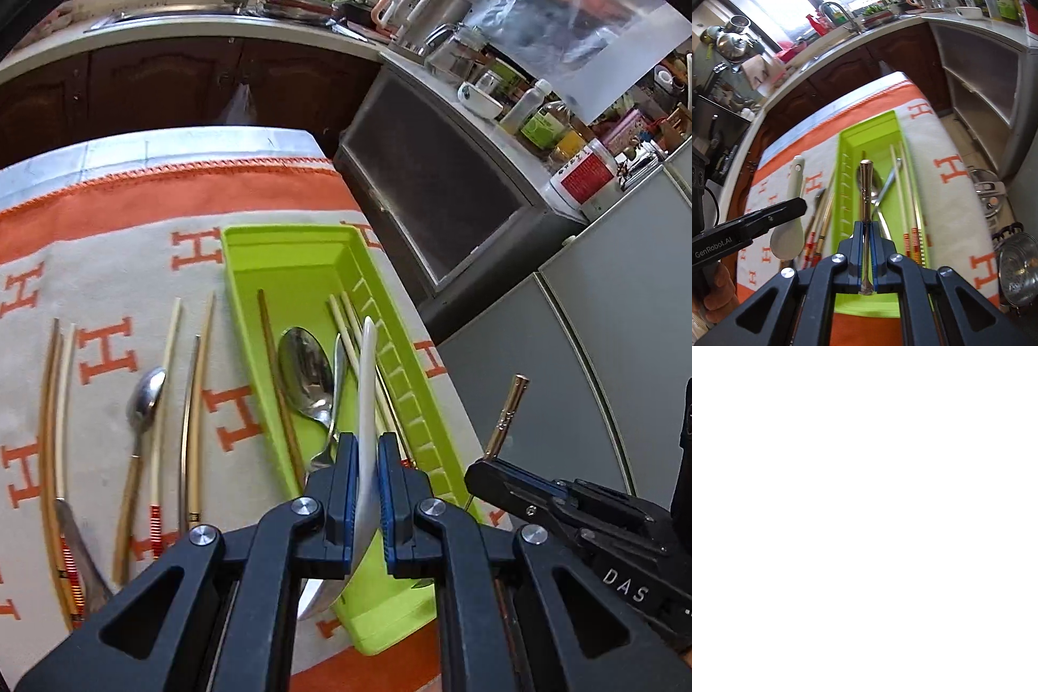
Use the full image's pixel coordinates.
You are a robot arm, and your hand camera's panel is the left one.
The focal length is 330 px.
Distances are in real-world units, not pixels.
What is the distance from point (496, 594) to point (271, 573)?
4.6 cm

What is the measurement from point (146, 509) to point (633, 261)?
65.3 centimetres

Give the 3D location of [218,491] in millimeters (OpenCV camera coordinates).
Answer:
(-82, 91, 182)

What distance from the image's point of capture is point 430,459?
0.226 metres

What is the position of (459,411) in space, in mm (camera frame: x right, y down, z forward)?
(105, 60, 287)

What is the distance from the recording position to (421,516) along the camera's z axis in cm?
7.2

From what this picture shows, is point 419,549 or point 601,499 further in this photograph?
point 601,499

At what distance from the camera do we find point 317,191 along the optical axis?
35.3 cm

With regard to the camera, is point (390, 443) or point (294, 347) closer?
point (390, 443)

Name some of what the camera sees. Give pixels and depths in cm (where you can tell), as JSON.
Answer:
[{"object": "white ceramic spoon", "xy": [366, 383]}, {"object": "green tray", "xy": [277, 251], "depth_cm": 26.1}, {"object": "metal spoon", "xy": [145, 400], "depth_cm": 18.0}]

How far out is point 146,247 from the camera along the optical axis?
9.33 inches

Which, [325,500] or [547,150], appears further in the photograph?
[547,150]

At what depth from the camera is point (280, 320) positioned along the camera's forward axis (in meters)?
0.255

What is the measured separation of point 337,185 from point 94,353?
324 mm

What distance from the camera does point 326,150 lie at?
92.2 cm

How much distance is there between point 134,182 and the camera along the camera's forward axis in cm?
26.0

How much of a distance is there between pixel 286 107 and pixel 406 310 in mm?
766

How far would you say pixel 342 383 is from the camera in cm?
24.5
